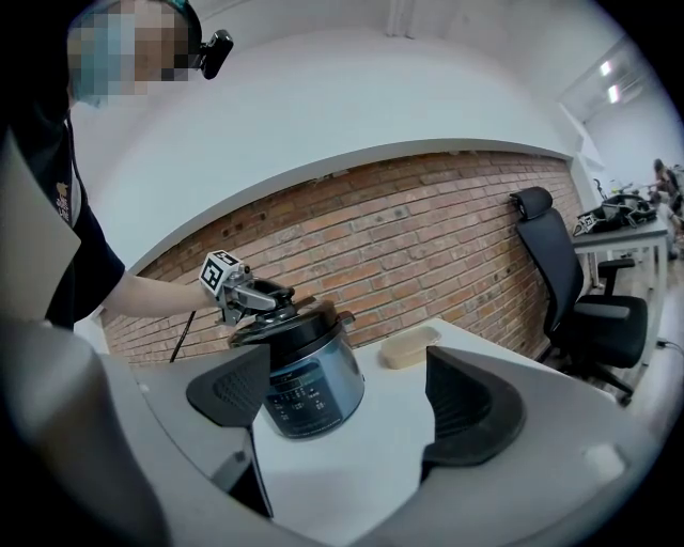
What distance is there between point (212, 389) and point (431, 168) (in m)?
0.887

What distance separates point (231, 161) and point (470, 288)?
1113 mm

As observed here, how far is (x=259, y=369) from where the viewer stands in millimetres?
69

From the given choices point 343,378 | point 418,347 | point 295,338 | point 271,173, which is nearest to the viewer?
point 295,338

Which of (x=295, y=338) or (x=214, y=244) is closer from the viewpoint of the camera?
(x=295, y=338)

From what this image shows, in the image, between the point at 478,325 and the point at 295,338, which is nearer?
the point at 295,338

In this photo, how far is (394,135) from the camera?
1.578ft

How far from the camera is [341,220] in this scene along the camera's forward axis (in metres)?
0.613

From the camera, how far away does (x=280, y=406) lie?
0.654 feet

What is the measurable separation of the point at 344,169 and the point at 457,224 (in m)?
0.533

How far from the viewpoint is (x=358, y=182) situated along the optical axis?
0.618 m

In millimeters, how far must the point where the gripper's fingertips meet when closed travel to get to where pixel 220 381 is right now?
76

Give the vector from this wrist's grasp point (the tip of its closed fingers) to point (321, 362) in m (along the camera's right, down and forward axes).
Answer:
(-0.030, 0.095, 0.129)

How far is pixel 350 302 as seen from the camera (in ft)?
1.964

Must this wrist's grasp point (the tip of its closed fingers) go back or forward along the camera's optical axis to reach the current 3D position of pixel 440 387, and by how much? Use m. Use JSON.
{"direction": "back", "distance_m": 0.041}

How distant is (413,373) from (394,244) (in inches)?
17.51

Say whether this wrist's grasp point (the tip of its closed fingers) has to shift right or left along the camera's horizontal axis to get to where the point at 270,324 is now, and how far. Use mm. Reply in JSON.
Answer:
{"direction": "left", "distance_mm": 126}

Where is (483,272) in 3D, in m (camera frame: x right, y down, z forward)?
(0.627, 0.014, 0.595)

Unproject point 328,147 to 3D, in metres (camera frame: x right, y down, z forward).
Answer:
(-0.054, -0.422, 0.481)

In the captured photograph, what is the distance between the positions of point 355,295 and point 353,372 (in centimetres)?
32.9

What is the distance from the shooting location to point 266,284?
36.0cm

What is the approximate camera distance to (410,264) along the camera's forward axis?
60.3 centimetres

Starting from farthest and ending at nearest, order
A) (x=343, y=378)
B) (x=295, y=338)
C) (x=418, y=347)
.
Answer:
(x=418, y=347) > (x=343, y=378) > (x=295, y=338)

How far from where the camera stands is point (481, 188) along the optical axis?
2.008 feet

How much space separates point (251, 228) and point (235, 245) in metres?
0.103

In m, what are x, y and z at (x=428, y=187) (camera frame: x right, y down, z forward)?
(0.365, -0.360, 0.615)

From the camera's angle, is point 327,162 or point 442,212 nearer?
point 327,162
